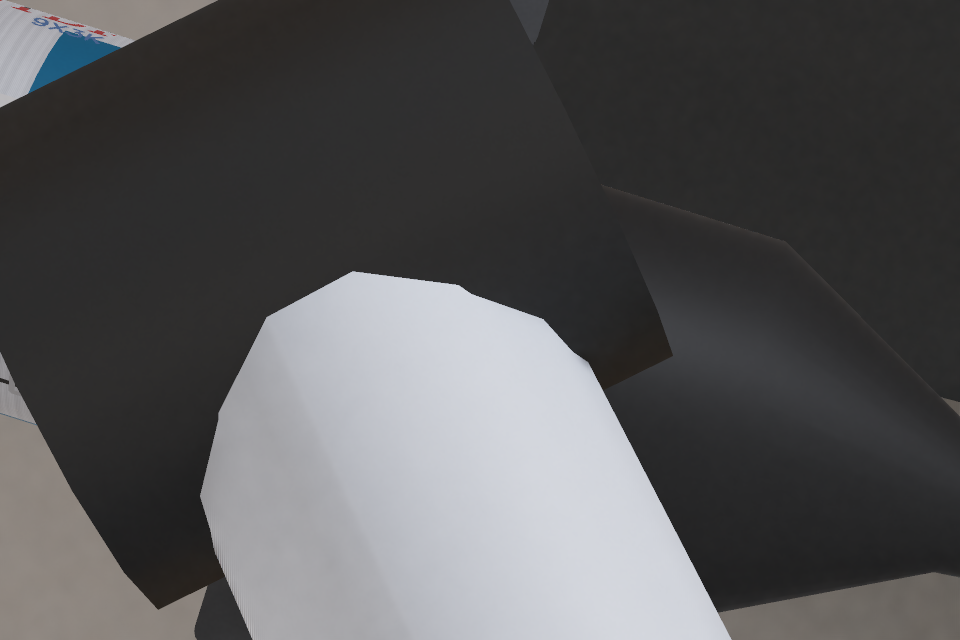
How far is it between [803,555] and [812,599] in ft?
3.870

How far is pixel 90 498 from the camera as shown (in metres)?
0.412

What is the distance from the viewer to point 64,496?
189.7 cm

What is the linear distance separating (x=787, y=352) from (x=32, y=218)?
28.1 centimetres

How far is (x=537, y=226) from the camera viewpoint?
41.0 centimetres

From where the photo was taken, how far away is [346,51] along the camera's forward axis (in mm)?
413

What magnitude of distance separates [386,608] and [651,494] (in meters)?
0.044

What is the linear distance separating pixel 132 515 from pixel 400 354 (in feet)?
0.142

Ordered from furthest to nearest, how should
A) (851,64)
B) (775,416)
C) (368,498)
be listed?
(851,64) > (775,416) > (368,498)

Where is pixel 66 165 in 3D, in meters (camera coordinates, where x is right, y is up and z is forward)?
(-0.054, 0.020, 0.416)

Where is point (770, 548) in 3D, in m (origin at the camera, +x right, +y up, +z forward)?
(0.061, -0.048, 0.670)

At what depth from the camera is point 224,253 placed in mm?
407

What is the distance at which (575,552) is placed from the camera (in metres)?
0.390

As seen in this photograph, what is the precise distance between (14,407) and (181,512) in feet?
0.912

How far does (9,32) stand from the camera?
682 millimetres

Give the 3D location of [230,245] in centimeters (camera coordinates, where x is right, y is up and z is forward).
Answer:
(-3.2, 1.0, 40.8)

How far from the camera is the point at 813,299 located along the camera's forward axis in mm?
678

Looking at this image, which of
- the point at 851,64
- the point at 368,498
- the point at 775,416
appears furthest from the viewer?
the point at 851,64

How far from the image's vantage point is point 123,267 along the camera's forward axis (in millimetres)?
408

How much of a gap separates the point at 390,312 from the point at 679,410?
0.845 feet

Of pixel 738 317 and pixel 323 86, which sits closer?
pixel 323 86

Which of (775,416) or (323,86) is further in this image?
(775,416)
